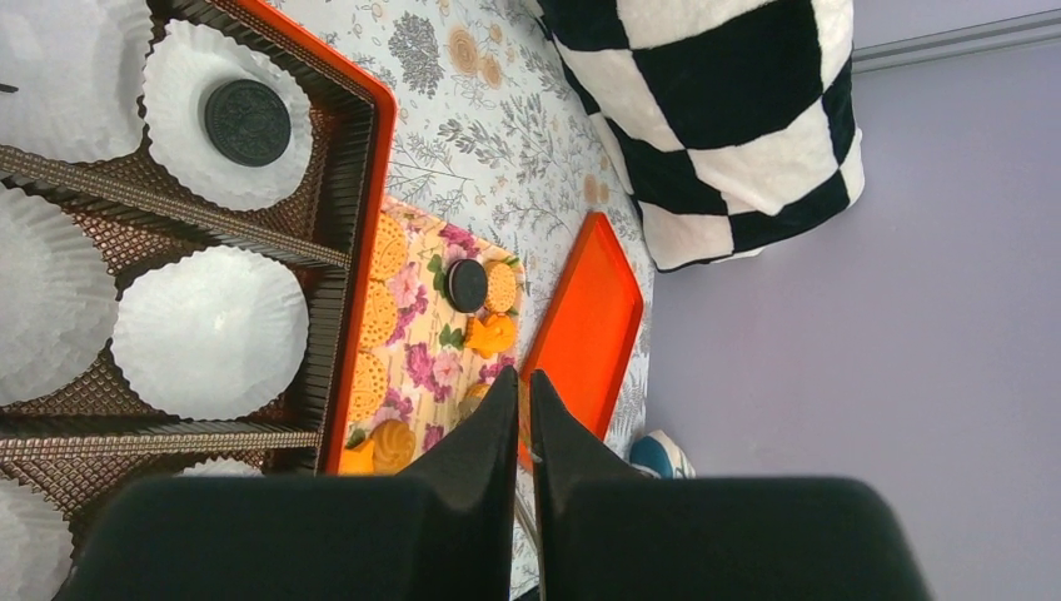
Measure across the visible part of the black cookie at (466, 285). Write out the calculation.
True size ≈ 4.5 cm
Edges: (466, 259), (466, 312)
Size in the image = 312 − 259 = 53 px
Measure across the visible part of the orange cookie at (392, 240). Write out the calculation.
True size ≈ 4.3 cm
Edges: (385, 278), (396, 220)
Size in the image = √((396 − 385)² + (278 − 220)²) = 59 px
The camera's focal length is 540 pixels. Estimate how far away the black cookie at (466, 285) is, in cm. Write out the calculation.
Depth = focal length × true size ÷ size in the image = 540 × 4.5 ÷ 53 = 45.8 cm
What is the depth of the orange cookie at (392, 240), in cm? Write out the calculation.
Depth = focal length × true size ÷ size in the image = 540 × 4.3 ÷ 59 = 39.4 cm
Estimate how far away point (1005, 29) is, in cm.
70.6
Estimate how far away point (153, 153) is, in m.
0.254
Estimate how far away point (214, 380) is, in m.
0.290
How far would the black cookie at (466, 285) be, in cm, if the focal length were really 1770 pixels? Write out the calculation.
Depth = focal length × true size ÷ size in the image = 1770 × 4.5 ÷ 53 = 150.3 cm
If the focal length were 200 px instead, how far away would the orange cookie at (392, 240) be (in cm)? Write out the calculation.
Depth = focal length × true size ÷ size in the image = 200 × 4.3 ÷ 59 = 14.6 cm
